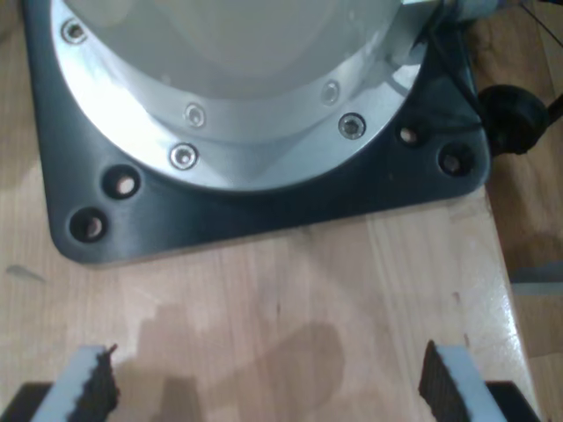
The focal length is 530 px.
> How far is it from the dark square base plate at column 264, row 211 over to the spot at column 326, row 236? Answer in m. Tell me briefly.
About 0.03 meters, straight-line.
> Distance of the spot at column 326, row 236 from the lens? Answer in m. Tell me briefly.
0.18 meters from the camera.
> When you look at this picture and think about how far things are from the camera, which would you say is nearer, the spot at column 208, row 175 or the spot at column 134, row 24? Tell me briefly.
The nearer one is the spot at column 134, row 24.
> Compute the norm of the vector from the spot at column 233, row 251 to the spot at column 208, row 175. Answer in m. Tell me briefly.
Straight line: 0.03 meters.
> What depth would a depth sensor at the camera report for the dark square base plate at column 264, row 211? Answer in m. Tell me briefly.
Maybe 0.17 meters.
